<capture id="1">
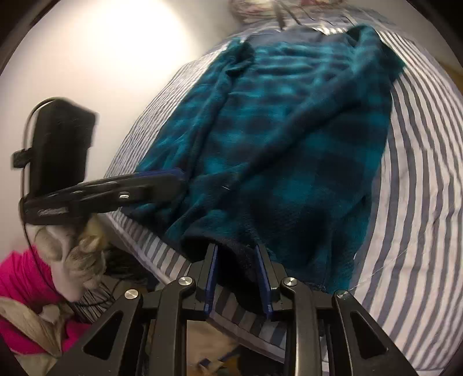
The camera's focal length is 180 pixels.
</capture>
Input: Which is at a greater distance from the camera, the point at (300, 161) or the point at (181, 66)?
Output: the point at (181, 66)
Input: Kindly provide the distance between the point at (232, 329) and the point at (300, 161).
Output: 6.4 inches
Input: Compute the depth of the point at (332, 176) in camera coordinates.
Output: 5.3 inches
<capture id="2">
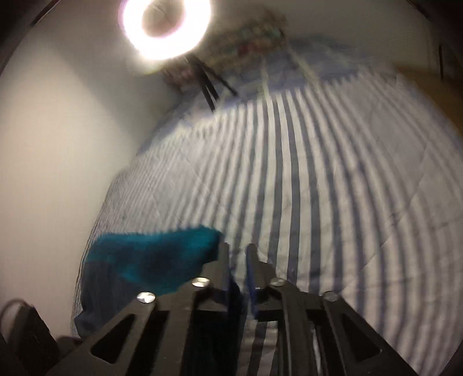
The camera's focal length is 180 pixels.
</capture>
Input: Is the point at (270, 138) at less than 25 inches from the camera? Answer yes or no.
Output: yes
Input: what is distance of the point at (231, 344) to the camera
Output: 4.5 inches
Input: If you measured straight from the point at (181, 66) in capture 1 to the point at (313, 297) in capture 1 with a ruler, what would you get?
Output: 36.9 inches
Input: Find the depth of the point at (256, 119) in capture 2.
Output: 11.8 inches
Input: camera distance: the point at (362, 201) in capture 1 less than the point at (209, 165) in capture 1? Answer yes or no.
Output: yes
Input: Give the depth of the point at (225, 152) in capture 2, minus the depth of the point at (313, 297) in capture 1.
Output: 8.8 inches
